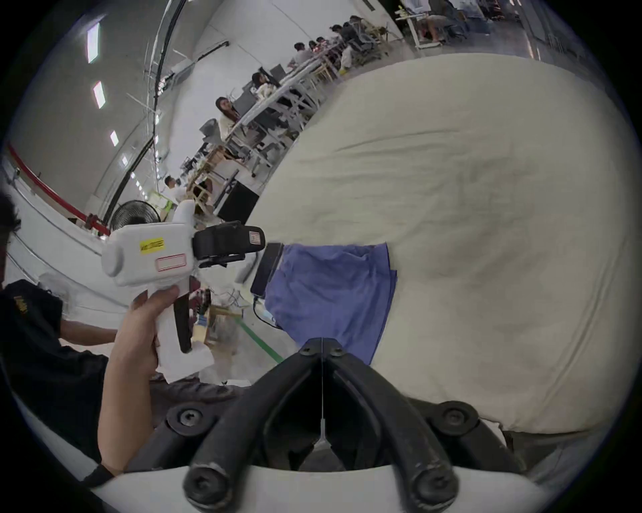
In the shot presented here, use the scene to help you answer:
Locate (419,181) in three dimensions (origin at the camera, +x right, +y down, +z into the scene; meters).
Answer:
(0.202, -0.156, 0.339)

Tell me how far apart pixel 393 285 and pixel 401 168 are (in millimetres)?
270

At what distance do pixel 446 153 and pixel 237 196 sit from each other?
1645 millimetres

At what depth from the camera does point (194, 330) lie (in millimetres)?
1038

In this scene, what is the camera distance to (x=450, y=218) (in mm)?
274

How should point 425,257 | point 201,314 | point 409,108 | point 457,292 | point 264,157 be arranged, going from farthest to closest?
1. point 264,157
2. point 201,314
3. point 409,108
4. point 425,257
5. point 457,292

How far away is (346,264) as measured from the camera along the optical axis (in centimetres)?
35.4

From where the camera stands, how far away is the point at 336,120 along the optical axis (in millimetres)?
687

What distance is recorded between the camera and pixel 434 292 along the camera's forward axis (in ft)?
0.825

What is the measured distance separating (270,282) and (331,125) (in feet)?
2.256

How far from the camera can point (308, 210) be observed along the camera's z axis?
519 mm

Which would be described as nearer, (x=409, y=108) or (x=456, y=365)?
(x=456, y=365)

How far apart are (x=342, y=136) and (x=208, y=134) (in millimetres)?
2500

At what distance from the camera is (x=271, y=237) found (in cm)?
58.6

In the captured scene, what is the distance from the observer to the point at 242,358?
1.228 meters

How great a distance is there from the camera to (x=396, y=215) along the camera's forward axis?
1.131ft

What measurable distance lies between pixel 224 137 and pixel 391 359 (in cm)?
252.9

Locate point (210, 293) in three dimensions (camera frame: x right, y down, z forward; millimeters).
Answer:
(-744, 244, 1127)

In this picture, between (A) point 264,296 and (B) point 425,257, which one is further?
(A) point 264,296

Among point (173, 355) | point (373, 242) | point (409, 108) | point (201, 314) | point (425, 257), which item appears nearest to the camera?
point (173, 355)

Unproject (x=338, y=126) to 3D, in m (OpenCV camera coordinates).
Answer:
(0.072, -0.522, 0.644)

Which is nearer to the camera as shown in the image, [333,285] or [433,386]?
[433,386]

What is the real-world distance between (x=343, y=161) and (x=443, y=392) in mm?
587
